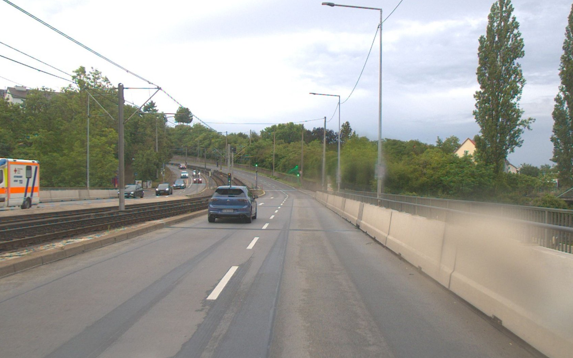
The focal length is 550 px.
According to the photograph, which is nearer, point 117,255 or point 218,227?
point 117,255

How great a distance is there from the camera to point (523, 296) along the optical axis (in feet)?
19.3

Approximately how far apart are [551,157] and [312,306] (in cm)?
7909

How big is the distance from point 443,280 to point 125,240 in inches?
359

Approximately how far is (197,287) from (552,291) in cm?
502

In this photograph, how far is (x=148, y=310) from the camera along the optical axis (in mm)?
6724

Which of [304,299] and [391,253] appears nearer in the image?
[304,299]

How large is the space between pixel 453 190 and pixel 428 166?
444cm

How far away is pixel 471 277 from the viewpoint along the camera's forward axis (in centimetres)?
764

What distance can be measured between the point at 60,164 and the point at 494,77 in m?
56.0

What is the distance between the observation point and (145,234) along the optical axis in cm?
1672

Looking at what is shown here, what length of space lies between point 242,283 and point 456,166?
62015mm

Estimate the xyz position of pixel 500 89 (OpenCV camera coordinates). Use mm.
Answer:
(29211, -11563, 74139)

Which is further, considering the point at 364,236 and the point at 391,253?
the point at 364,236

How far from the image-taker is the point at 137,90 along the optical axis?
28.7m

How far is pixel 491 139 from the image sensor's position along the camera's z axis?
73.7 metres

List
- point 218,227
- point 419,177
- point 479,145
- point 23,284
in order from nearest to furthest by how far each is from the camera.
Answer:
1. point 23,284
2. point 218,227
3. point 419,177
4. point 479,145

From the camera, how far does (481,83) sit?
7537cm

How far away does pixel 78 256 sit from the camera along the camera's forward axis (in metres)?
11.7

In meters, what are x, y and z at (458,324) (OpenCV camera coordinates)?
(1.98, 1.60, 6.27)

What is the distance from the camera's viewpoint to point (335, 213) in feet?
102

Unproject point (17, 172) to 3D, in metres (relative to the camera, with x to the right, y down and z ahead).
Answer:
(-14.10, -0.33, 29.19)

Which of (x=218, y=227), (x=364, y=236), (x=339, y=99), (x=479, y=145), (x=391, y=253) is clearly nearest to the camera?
(x=391, y=253)
